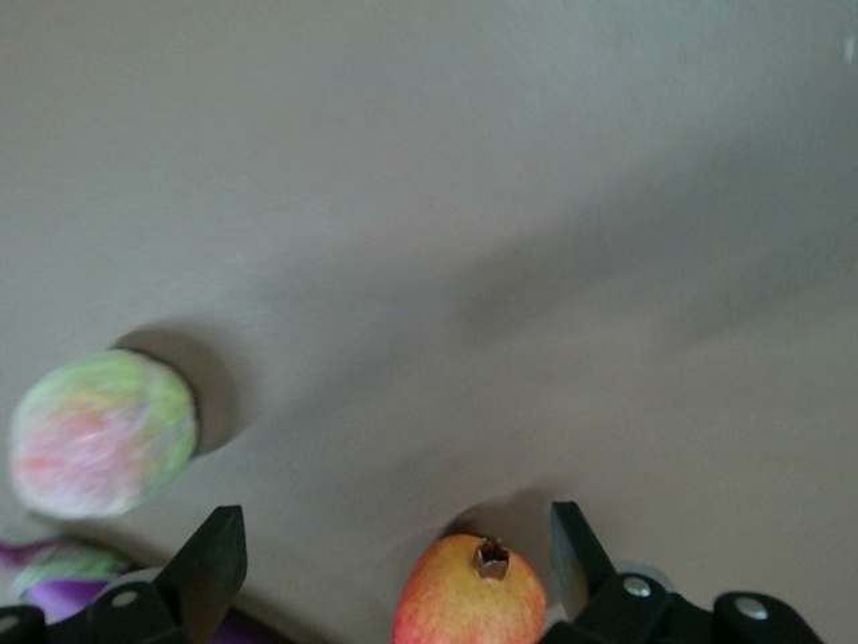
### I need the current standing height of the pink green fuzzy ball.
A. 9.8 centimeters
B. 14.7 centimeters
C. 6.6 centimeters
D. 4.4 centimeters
C.

